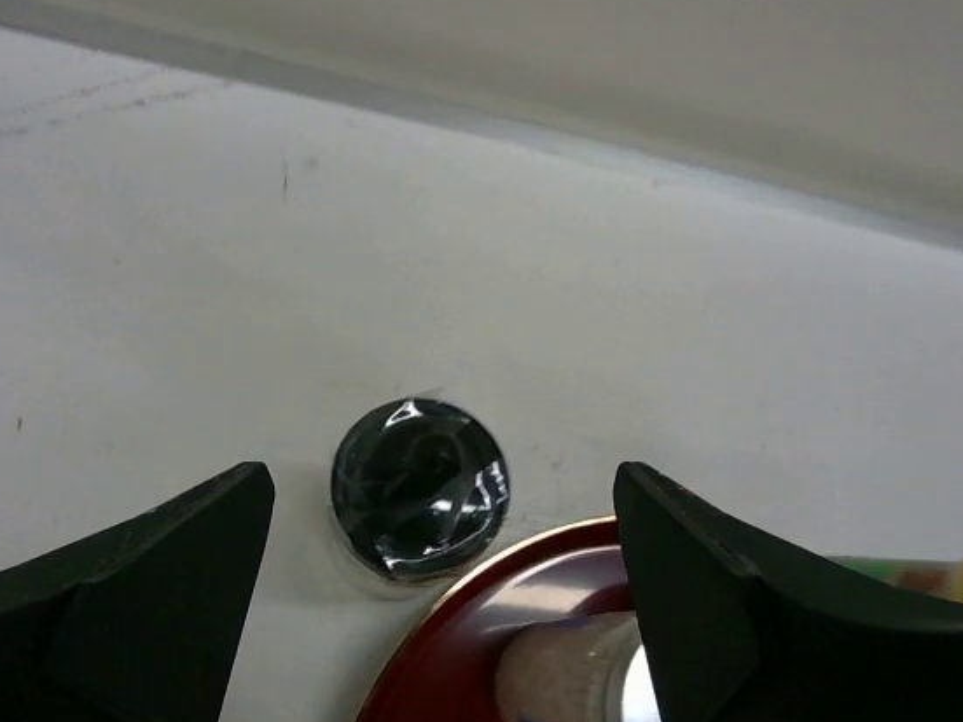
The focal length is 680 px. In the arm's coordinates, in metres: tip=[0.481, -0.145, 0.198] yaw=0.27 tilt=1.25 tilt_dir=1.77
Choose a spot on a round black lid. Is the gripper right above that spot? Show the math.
Round black lid: pixel (418, 472)
Spot straight below the gripper: (401, 538)
Error right in the image ~ 0.005 m
Error up in the image ~ 0.021 m
Image right, in the arm's axes = (cos(yaw), sin(yaw)) = (cos(0.27), sin(0.27)) = (0.964, 0.267)
Image up, in the arm's axes = (-sin(yaw), cos(yaw)) = (-0.267, 0.964)
Move = error right * image right + error up * image up = 0.005 * (0.964, 0.267) + 0.021 * (-0.267, 0.964) = (-0.001, 0.022) m
Target = tip + move = (0.481, -0.145) + (-0.001, 0.022) = (0.480, -0.123) m
Length of the move = sqrt((-0.001)**2 + 0.022**2) = 0.022 m
Lined up (within 0.02 m)? 0.022 >= 0.02, so no
